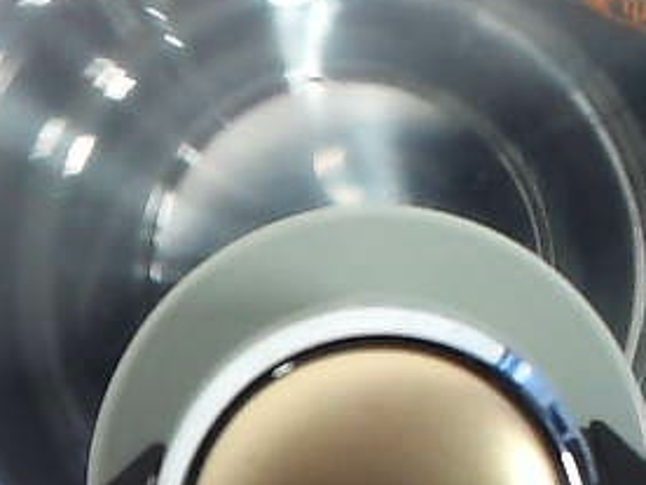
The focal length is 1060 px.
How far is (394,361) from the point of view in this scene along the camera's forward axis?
108mm

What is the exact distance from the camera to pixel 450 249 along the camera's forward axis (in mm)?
126

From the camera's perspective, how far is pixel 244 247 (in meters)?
0.13

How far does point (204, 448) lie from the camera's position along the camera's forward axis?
108 mm

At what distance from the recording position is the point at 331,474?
0.11 metres

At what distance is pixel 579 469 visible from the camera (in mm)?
108

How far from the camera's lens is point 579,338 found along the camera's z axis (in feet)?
0.42

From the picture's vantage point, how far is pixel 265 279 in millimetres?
125
